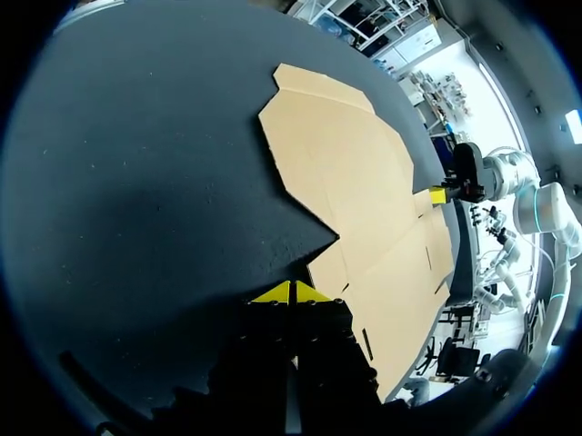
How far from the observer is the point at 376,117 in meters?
0.247

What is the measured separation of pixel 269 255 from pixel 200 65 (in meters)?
0.159

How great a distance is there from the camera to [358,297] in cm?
13.7

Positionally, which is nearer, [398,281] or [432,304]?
[398,281]

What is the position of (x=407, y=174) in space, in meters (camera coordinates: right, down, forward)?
(0.175, -0.058, 0.251)

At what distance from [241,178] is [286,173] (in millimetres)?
30

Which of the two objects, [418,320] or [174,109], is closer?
[174,109]

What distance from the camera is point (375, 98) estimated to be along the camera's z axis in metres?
0.285

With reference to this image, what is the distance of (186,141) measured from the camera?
95 mm

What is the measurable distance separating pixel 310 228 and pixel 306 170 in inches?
1.64

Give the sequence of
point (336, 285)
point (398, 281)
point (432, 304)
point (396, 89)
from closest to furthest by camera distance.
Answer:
point (336, 285) → point (398, 281) → point (432, 304) → point (396, 89)

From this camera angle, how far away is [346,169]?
6.47 inches

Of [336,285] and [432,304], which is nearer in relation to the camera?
[336,285]

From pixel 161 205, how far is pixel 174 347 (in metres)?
0.073

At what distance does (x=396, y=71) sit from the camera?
278.7 centimetres

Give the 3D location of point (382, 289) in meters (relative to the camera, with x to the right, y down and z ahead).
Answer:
(0.084, 0.072, 0.157)

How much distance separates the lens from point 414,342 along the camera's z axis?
0.176 metres

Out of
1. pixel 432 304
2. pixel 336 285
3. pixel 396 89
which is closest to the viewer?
pixel 336 285

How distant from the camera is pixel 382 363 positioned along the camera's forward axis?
136mm

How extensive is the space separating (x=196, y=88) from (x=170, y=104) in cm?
2.5

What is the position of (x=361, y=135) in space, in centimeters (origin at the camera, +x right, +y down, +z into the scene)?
(8.0, -9.0, 20.0)

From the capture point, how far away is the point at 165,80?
92mm

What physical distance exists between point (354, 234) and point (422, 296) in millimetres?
178
